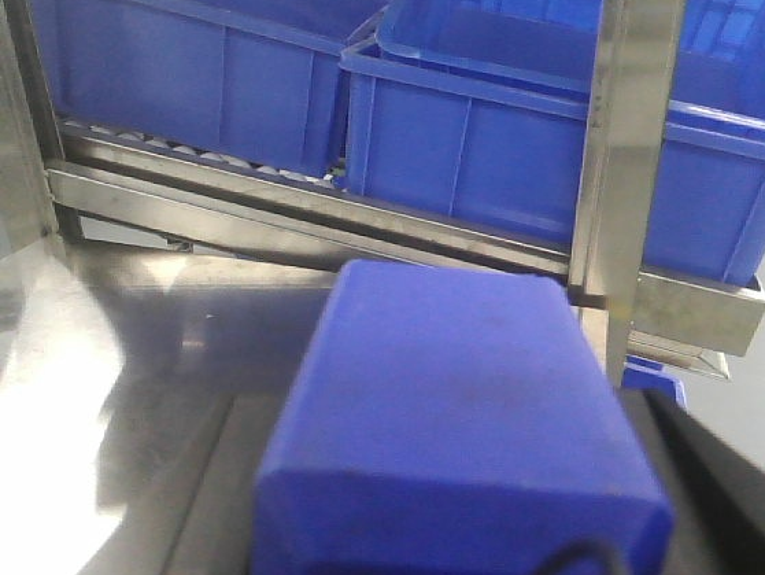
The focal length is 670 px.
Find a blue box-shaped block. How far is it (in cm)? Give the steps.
Location: (453, 441)
Edges: (274, 433), (632, 433)
Apparent size = 632 - 274 = 358 px
True size ~ 4.1 cm
Distance = focal length * true size / apparent size = 670 * 4.1 / 358 = 7.7 cm
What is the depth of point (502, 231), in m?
0.719
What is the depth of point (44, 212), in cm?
75.1
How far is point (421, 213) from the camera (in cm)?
73.0
